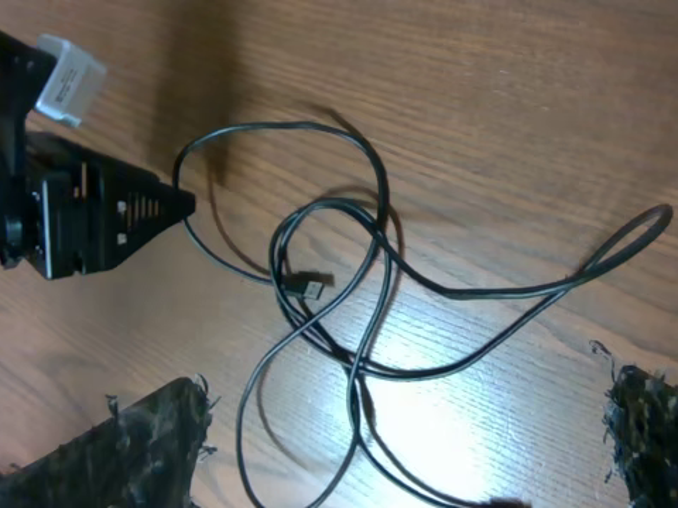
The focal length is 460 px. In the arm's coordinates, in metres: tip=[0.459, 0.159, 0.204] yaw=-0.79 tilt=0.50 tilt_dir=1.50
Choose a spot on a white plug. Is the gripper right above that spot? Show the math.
White plug: pixel (79, 72)
Spot straight below the gripper: (505, 288)
Error right in the image ≈ -0.216 m
Error up in the image ≈ 0.121 m
Image right, in the arm's axes = (cos(yaw), sin(yaw)) = (cos(-0.79), sin(-0.79)) = (0.704, -0.710)
Image up, in the arm's axes = (-sin(yaw), cos(yaw)) = (0.710, 0.704)
Move = error right × image right + error up × image up = -0.216 × (0.704, -0.710) + 0.121 × (0.710, 0.704) = (-0.066, 0.239) m
Target = tip + move = (0.459, 0.159) + (-0.066, 0.239) = (0.393, 0.398) m
Distance to move = √((-0.066)² + 0.239²) = 0.248 m
Lined up (within 0.02 m)? 0.248 ≥ 0.02, so no
